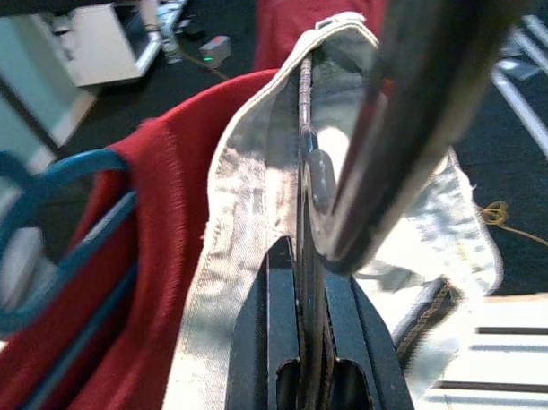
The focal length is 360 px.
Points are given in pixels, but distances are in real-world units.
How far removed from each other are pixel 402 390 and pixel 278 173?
0.275 feet

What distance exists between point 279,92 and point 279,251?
0.063 metres

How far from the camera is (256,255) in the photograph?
0.125 meters

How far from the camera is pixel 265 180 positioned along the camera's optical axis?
0.437ft

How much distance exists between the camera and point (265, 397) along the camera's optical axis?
0.066 meters

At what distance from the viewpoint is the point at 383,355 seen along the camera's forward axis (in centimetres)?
7.1

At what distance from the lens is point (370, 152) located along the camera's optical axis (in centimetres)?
6.2

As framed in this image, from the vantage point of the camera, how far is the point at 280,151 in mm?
135

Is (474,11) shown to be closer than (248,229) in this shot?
Yes

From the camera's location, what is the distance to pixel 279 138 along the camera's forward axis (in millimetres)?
135

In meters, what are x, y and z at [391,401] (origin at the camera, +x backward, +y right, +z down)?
(-0.069, 0.022, 0.037)

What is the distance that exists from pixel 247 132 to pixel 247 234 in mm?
36

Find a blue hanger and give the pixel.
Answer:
[36,183]

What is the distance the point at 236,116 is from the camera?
12.6cm

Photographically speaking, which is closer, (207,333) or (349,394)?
(349,394)

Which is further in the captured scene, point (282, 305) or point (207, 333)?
point (207, 333)

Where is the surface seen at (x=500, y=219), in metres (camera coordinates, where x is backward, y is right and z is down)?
(-0.961, 0.595, 0.039)
